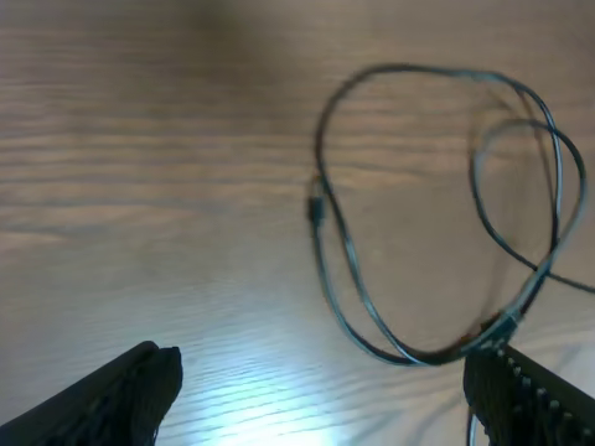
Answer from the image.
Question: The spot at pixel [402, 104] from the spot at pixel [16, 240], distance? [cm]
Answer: 29.5 cm

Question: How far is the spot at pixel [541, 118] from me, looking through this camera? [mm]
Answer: 363 mm

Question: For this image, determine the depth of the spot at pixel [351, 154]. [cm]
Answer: 32.0 cm

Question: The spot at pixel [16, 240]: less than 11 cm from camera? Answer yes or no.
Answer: no

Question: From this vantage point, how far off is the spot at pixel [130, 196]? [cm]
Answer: 28.3 cm

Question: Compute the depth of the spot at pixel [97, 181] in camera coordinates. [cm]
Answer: 27.9 cm

